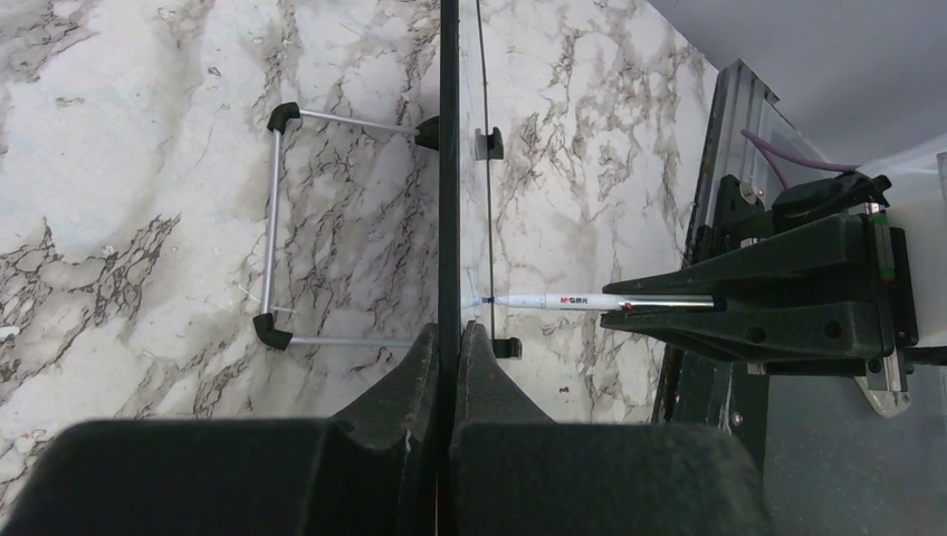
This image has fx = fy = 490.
Please report the left/right offset of the marker at <554, 302> from the gripper.
=> It's 5.1 centimetres to the right.
What's the distance to the marker at <554, 302> from the camera position?
=> It's 27.6 centimetres away.
